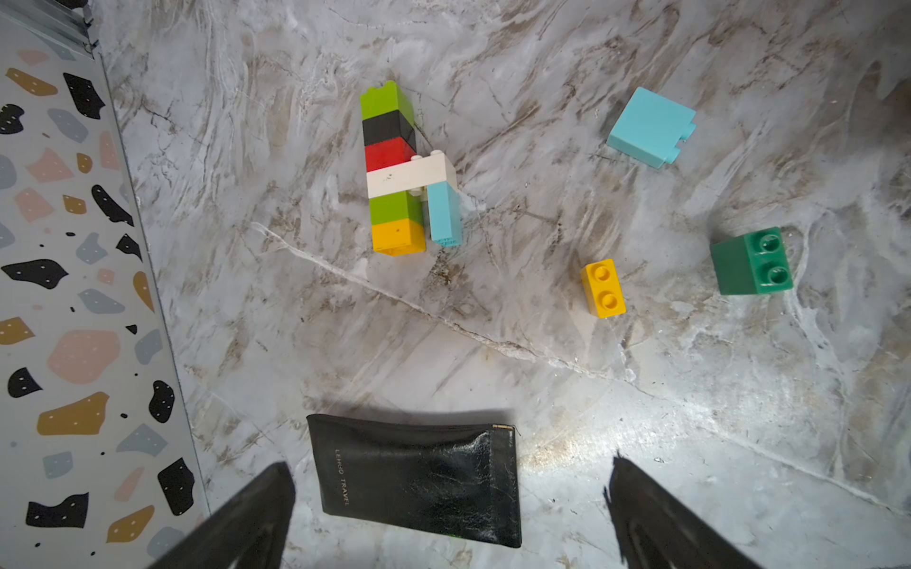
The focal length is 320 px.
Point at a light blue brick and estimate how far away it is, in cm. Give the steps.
Position in the image: (650, 127)
Endpoints: (621, 113), (679, 142)
Size in pixels = sqrt((679 - 621)^2 + (142 - 113)^2) = 65 px
Physical size: about 4.0 cm
Distance from the camera = focal length * physical size / size in pixels = 320 * 4.0 / 65 = 19.7 cm
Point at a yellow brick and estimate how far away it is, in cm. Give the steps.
Position in the image: (604, 288)
Endpoints: (596, 262), (610, 316)
Size in pixels = sqrt((610 - 596)^2 + (316 - 262)^2) = 56 px
Physical size: about 3.2 cm
Distance from the camera = focal length * physical size / size in pixels = 320 * 3.2 / 56 = 18.3 cm
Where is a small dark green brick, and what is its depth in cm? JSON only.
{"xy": [751, 261], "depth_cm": 17.6}
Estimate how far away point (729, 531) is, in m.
0.21
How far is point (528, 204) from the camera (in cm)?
24.6
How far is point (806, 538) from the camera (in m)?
0.20
